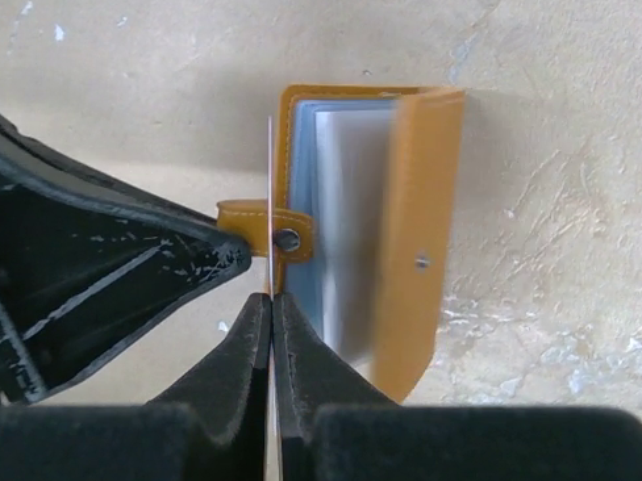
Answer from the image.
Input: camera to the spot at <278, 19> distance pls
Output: ~237 mm
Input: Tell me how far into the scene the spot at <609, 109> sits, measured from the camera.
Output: ~213 mm
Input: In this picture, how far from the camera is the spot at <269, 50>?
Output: ~242 mm
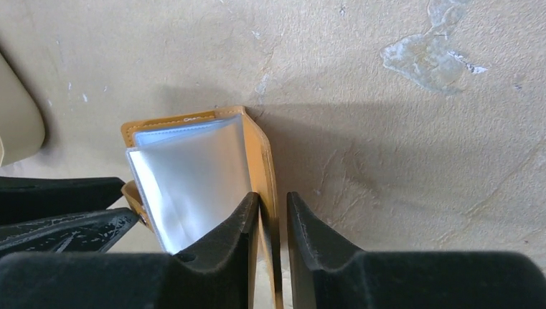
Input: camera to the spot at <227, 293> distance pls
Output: ~57 mm
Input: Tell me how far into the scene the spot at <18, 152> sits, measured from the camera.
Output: ~320 mm
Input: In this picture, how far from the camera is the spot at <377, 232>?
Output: ~163 mm
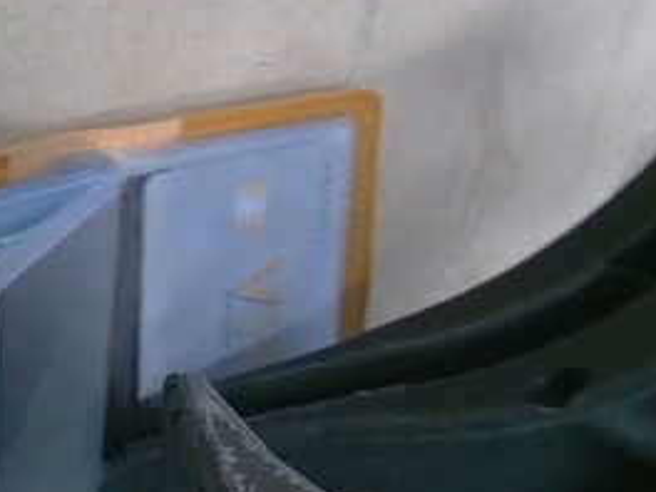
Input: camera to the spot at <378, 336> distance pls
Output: ~201 mm
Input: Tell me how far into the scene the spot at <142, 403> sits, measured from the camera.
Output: ~199 mm
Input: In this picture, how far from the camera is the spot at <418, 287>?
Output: ~286 mm
